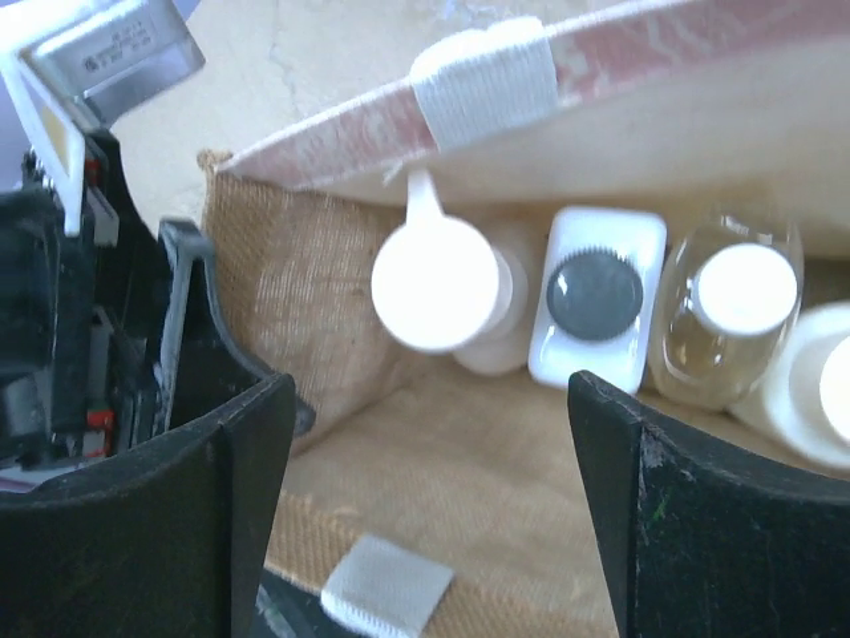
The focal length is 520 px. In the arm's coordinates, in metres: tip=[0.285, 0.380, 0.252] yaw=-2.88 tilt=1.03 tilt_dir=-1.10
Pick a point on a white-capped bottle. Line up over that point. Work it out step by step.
White-capped bottle: pixel (798, 404)
Spot straight below the gripper: (539, 380)
Error right in the image ≈ 0.119 m
Error up in the image ≈ -0.010 m
Image right, in the arm's axes = (cos(yaw), sin(yaw)) = (cos(-2.88), sin(-2.88)) = (-0.966, -0.259)
Image up, in the arm's axes = (-sin(yaw), cos(yaw)) = (0.259, -0.966)
Move = error right · image right + error up · image up = 0.119 · (-0.966, -0.259) + (-0.010) · (0.259, -0.966) = (-0.118, -0.021) m
Target = tip + move = (0.285, 0.380) + (-0.118, -0.021) = (0.167, 0.359) m
Length of the move = √((-0.118)² + (-0.021)²) = 0.120 m
Already lined up (within 0.02 m)? 0.120 ≥ 0.02, so no
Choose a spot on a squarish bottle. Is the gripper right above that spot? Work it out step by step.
Squarish bottle: pixel (731, 289)
Spot straight below the gripper: (539, 380)
Error right in the image ≈ 0.089 m
Error up in the image ≈ 0.030 m
Image right, in the arm's axes = (cos(yaw), sin(yaw)) = (cos(-2.88), sin(-2.88)) = (-0.966, -0.259)
Image up, in the arm's axes = (-sin(yaw), cos(yaw)) = (0.259, -0.966)
Move = error right · image right + error up · image up = 0.089 · (-0.966, -0.259) + 0.030 · (0.259, -0.966) = (-0.078, -0.052) m
Target = tip + move = (0.285, 0.380) + (-0.078, -0.052) = (0.207, 0.328) m
Length of the move = √((-0.078)² + (-0.052)²) = 0.094 m
Lined up (within 0.02 m)? 0.094 ≥ 0.02, so no
